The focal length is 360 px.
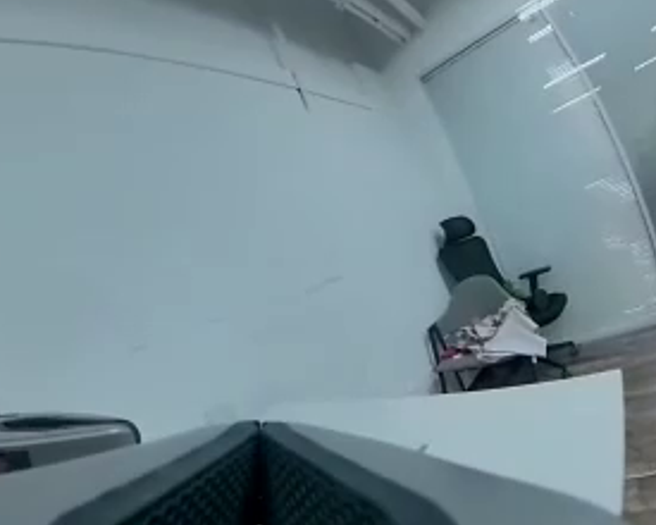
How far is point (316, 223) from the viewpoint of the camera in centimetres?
159.5

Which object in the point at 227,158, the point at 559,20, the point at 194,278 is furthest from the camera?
the point at 559,20

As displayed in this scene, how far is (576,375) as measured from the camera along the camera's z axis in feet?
6.330

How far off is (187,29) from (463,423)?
1.740 meters

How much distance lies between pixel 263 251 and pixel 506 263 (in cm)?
197.7

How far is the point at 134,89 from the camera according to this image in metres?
1.072

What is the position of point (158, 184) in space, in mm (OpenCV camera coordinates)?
(-545, -249, 1062)

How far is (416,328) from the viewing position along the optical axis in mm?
1966

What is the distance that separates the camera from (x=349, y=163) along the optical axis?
1.946 m

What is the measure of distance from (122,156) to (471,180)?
2.358 meters

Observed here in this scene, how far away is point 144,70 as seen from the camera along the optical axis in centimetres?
111.8

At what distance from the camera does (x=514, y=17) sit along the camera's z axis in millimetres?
2126

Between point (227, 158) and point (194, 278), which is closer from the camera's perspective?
point (194, 278)

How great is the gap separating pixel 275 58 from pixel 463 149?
155.0 cm

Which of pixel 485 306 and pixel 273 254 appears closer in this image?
pixel 273 254

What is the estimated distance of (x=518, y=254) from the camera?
98.25 inches

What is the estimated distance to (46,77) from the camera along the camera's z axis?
0.836 meters

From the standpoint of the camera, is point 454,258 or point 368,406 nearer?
point 368,406

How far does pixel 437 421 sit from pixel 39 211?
1.077m

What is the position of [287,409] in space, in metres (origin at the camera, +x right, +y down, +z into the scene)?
(-0.110, 0.428, 1.013)

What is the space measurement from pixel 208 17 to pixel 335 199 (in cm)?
110.6

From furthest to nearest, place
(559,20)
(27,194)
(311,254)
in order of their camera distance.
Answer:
(559,20) > (311,254) > (27,194)

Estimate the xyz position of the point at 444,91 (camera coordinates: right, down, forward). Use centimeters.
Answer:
(91.8, -127.2, 255.1)
